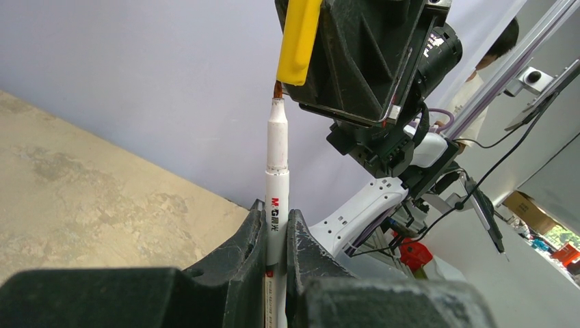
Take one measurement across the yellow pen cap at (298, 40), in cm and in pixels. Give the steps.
Physical size ~ 1.1 cm
Opposite edges: (283, 38), (313, 43)
Size in the image = sqrt((313 - 283)**2 + (43 - 38)**2) = 30 px
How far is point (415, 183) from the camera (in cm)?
50.6
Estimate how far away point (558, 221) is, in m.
2.473
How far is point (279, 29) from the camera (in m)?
0.623
